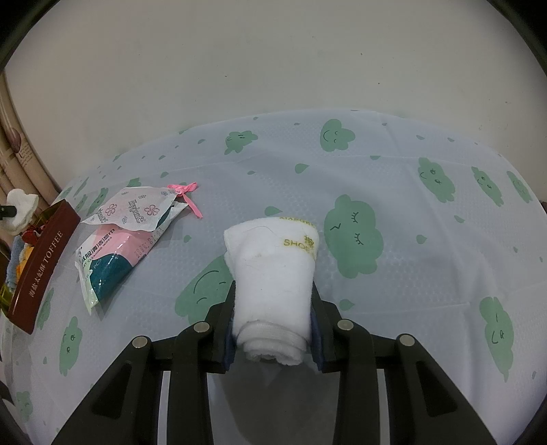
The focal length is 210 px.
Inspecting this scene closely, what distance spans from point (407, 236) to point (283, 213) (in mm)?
97

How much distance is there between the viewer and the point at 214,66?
0.24 m

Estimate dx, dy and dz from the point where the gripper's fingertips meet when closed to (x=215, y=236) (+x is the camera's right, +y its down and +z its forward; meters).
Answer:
(-0.047, -0.033, 0.034)

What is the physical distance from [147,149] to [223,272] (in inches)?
13.74

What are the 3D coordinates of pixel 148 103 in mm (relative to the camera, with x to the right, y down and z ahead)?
(-232, -239, 289)

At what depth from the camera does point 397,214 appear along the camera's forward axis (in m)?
0.14

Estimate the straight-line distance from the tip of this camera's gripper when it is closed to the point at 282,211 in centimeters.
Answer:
6.5

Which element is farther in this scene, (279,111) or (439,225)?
(279,111)

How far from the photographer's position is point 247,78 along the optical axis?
251 millimetres

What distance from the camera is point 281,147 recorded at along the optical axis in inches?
9.01

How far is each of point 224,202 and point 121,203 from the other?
0.10 m

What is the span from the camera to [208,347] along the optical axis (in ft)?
0.22

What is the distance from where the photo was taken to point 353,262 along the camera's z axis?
0.13m

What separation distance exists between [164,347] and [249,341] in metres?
0.03

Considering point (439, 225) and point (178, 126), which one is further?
point (178, 126)

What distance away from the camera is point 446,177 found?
161 mm

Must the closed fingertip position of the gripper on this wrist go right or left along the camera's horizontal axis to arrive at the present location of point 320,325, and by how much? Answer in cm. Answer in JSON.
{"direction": "right", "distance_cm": 1.7}

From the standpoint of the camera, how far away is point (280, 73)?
23.9 centimetres

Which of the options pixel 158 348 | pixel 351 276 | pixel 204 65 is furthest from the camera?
pixel 204 65

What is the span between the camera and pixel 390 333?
94 millimetres

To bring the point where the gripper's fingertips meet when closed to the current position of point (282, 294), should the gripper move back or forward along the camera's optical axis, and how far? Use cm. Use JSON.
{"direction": "back", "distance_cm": 4.5}

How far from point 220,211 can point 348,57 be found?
0.27 m

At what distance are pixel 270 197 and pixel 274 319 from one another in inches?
4.76

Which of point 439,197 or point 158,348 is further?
point 439,197

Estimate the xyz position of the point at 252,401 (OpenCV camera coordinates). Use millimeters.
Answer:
(-11, 89, 85)

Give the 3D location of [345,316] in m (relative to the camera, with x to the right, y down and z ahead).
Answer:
(0.040, 0.047, 0.107)

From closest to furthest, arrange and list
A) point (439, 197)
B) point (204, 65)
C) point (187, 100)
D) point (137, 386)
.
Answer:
1. point (137, 386)
2. point (439, 197)
3. point (204, 65)
4. point (187, 100)
